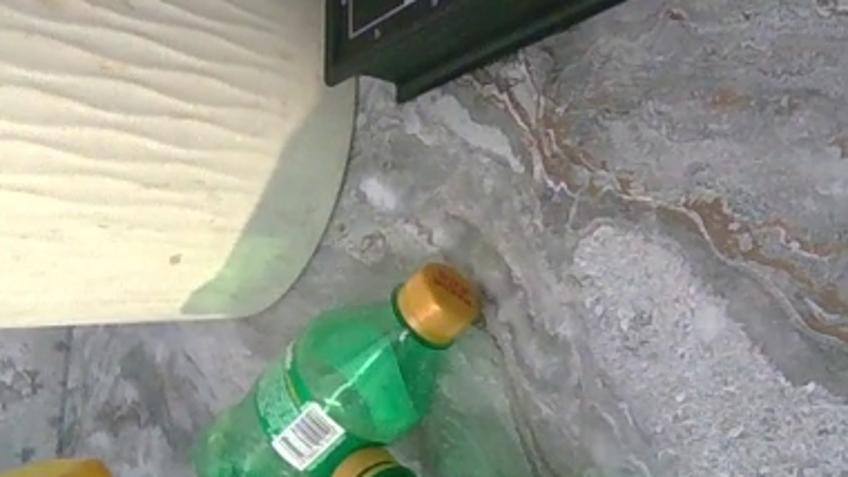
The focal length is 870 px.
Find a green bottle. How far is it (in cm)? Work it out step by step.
Pixel: (349, 388)
Endpoints: (283, 352), (373, 442)
Size in pixels = sqrt((373 - 283)**2 + (442 - 352)**2) = 127 px
Real size ~ 5.2 cm
Depth = focal length * real size / size in pixels = 870 * 5.2 / 127 = 35.6 cm
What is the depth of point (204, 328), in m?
0.540
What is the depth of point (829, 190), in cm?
25.9
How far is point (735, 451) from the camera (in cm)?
26.8
